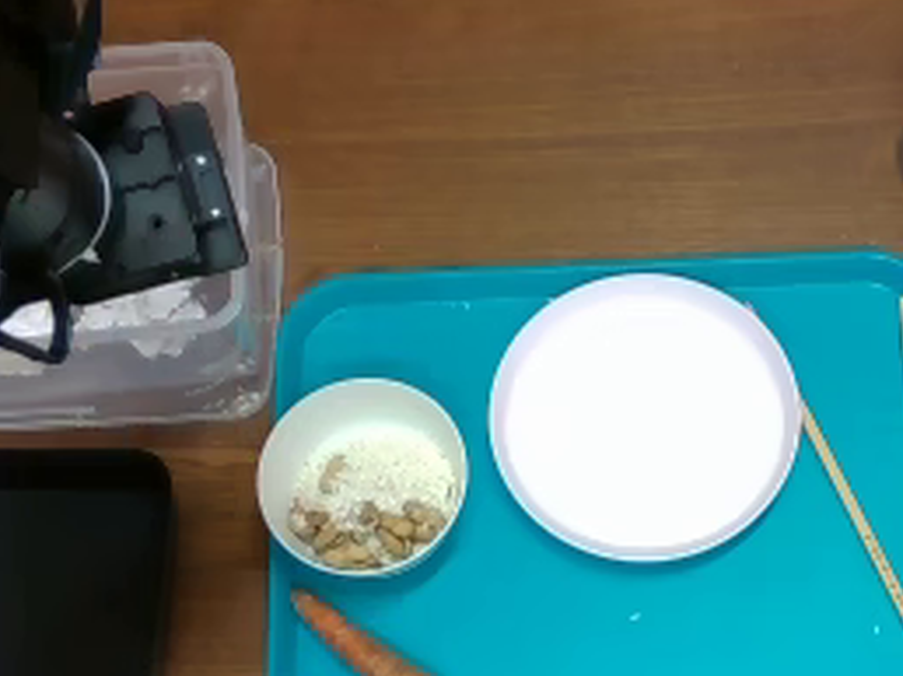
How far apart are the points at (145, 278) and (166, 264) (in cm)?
1.2
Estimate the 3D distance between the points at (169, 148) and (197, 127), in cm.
3.1
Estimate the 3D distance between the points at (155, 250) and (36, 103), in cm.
12.5
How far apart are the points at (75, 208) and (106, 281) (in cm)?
5.5
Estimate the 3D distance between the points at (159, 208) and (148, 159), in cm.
1.9
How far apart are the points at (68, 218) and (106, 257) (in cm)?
5.3
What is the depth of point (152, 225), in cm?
60.0
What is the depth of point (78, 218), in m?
0.554
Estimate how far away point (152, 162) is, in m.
0.600
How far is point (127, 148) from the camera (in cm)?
60.0
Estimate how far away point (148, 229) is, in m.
0.600
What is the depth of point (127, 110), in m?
0.601
